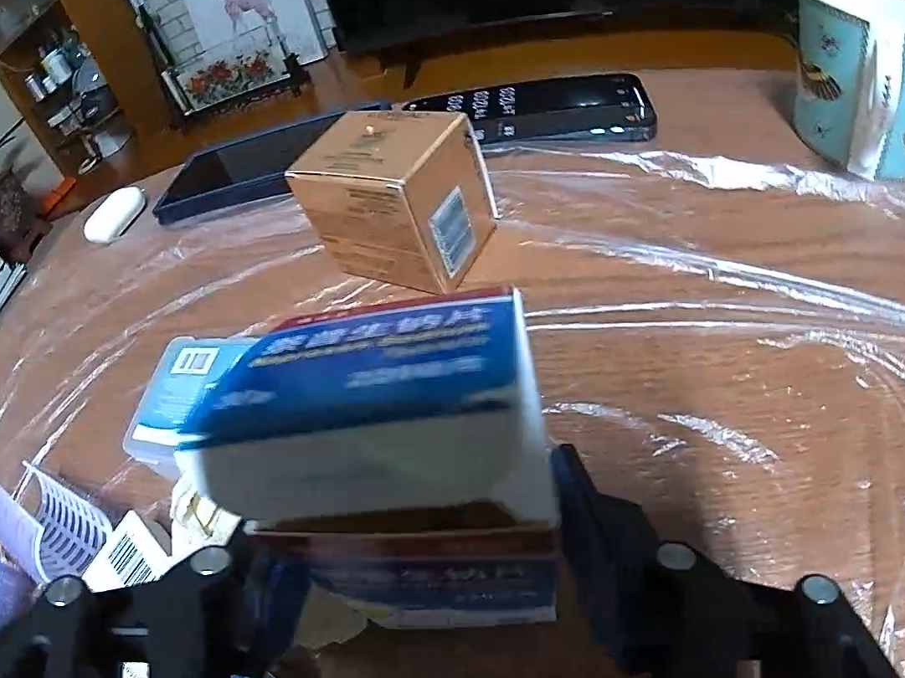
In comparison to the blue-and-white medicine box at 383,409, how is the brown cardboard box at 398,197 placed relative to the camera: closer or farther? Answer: Farther
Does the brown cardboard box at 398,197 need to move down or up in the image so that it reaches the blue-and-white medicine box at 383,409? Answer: Down
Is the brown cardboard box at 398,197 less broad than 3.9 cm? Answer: Nope
